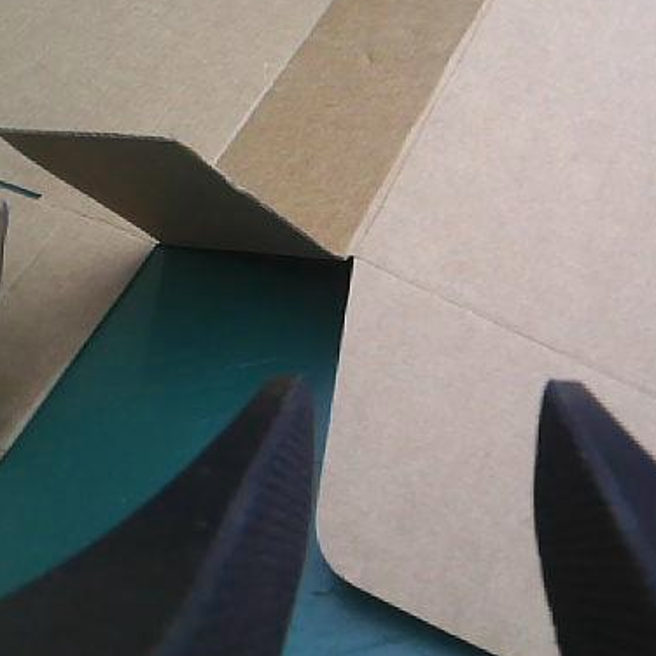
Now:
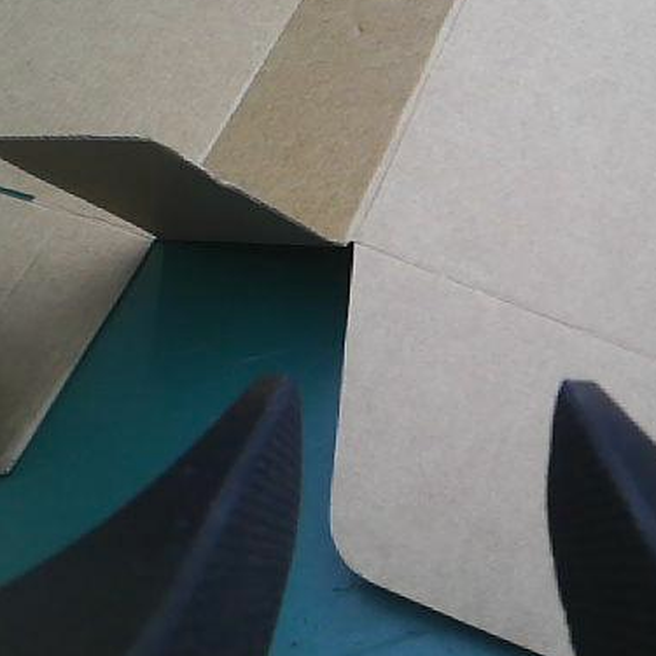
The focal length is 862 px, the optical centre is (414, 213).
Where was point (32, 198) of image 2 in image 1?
[38, 196]
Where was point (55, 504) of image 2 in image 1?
[42, 493]
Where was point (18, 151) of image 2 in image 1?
[37, 147]
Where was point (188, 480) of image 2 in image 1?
on the gripper
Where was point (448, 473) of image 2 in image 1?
[432, 483]
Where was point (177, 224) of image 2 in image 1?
[183, 229]
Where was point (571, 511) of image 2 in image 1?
on the gripper
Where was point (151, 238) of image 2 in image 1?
[153, 242]
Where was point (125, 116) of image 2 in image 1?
[135, 124]
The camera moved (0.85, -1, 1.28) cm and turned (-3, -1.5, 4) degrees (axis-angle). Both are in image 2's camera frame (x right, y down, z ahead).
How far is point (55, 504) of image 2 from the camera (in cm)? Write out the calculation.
Match in image 1: (42, 493)
Lens distortion: small
Without the rotation = (42, 493) rotated by (3, 1.5, -4) degrees = (92, 465)
Disparity in y = 465 − 504 = -39 px
Pixels from centre = 465 − 213 = 252 px
Depth = (focal length × move down − pixels from centre × move ahead) ÷ disparity = (862 × (-1) − 252 × 1.28) ÷ (-39) = (-862 − 322.56) ÷ (-39) = -1184.56 ÷ (-39) = 30.4 cm
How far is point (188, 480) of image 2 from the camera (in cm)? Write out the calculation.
Match in image 1: it moves with the camera, so can't triangulate
Depth ≈ 8.9 cm
